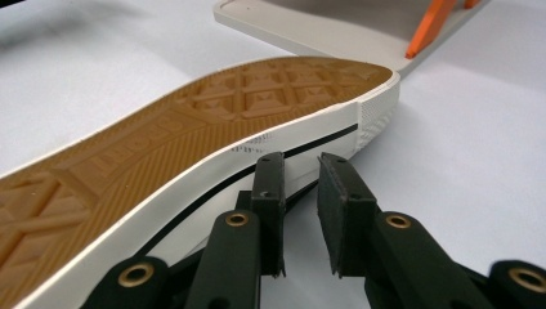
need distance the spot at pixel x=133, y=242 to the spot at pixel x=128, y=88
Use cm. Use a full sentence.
In the real scene, the spot at pixel x=133, y=242 and the spot at pixel x=128, y=88 are separated by 21.9 centimetres, point to point.
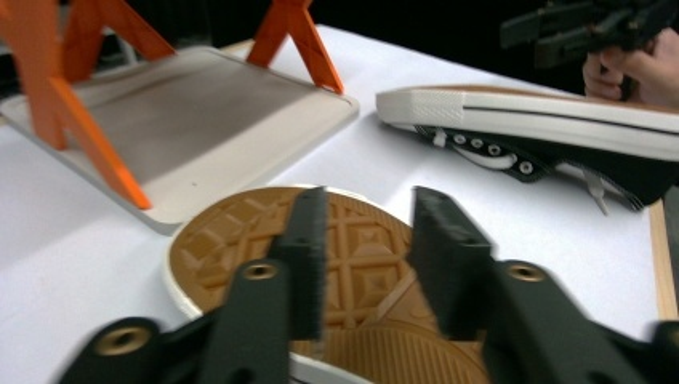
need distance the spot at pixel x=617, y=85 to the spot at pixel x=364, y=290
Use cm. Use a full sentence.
In the real scene, the spot at pixel x=617, y=85 and the spot at pixel x=364, y=290 are separated by 36.9 centimetres, point to point.
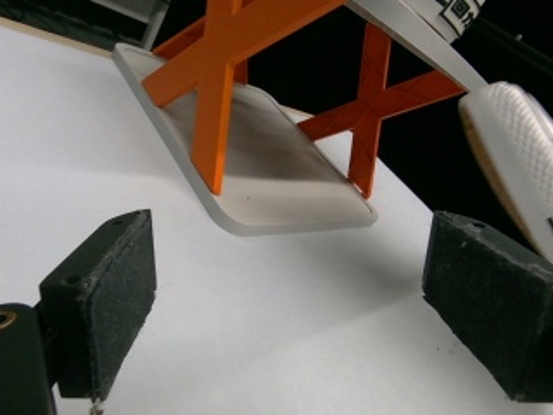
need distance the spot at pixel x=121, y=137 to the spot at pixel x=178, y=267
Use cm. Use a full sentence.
In the real scene, the spot at pixel x=121, y=137 and the spot at pixel x=178, y=267 are separated by 12.4 centimetres, point to point.
